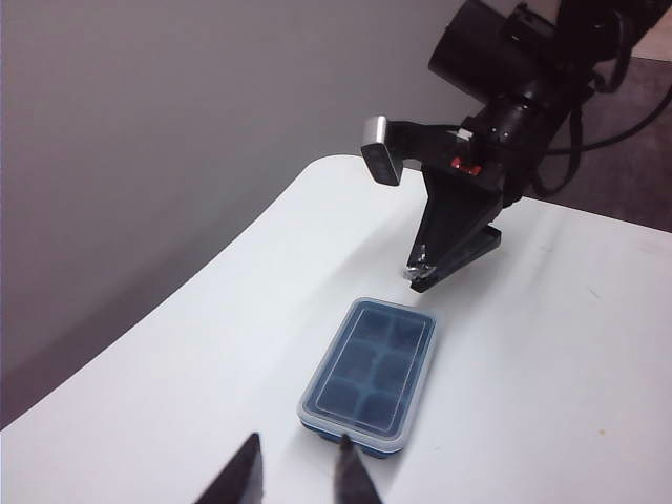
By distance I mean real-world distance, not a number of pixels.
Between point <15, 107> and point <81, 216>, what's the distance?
0.16m
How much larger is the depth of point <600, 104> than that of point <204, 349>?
1.84m
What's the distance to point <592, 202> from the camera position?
1.60m
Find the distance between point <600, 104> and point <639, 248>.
2.10m
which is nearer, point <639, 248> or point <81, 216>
point <639, 248>
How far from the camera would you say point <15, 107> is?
0.51m
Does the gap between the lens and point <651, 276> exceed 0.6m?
no
